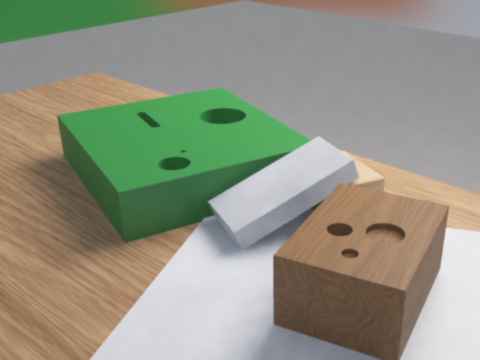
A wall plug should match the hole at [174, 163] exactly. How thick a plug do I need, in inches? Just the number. 1
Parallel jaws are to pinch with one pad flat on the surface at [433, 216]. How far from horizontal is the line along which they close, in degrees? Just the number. 90
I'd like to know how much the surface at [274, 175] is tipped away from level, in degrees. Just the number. 21
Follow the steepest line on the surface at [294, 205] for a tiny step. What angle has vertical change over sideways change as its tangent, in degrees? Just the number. 90
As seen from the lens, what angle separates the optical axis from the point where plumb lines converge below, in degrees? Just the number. 64
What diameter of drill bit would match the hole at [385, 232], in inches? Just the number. 1
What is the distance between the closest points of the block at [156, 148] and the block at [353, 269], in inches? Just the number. 4
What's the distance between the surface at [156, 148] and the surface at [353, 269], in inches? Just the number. 11
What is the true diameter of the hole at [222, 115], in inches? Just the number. 2
